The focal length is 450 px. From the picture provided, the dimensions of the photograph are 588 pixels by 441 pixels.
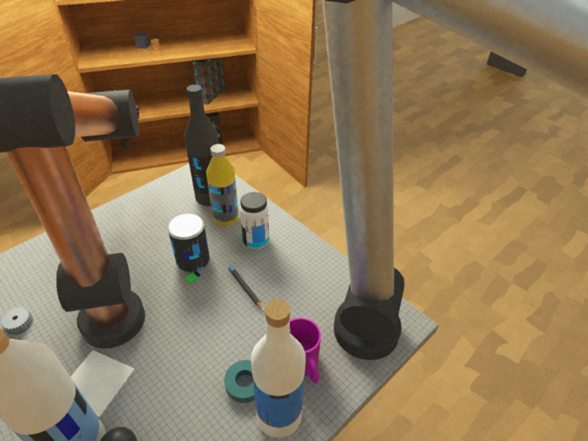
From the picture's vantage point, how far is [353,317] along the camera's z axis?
766mm

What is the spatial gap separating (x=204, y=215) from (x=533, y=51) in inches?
32.52

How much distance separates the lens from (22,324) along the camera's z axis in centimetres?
84.8

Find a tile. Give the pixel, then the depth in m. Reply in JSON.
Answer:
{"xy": [101, 380], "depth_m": 0.788}

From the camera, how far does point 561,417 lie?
1.359 m

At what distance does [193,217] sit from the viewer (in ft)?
3.069

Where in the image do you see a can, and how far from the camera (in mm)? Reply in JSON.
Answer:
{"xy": [189, 242], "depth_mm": 905}

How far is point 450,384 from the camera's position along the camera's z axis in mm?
1427

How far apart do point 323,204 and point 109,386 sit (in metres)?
1.390

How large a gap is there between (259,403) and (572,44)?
23.19 inches

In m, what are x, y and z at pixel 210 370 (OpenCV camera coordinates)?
(-0.151, 0.270, 0.808)

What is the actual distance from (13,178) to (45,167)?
6.095ft

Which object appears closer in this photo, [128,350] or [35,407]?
[35,407]

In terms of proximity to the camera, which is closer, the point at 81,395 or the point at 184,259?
the point at 81,395

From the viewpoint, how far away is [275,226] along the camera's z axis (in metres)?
1.077

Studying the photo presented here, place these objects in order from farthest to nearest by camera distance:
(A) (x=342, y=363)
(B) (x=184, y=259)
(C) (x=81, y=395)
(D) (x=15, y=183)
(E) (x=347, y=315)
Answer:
(D) (x=15, y=183), (B) (x=184, y=259), (A) (x=342, y=363), (E) (x=347, y=315), (C) (x=81, y=395)

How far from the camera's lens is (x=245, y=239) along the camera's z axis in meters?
1.009

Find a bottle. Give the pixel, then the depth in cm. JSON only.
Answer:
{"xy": [222, 188], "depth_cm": 99.5}

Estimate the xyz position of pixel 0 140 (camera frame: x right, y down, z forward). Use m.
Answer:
(-0.356, -0.097, 0.543)

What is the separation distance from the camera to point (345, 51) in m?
0.483
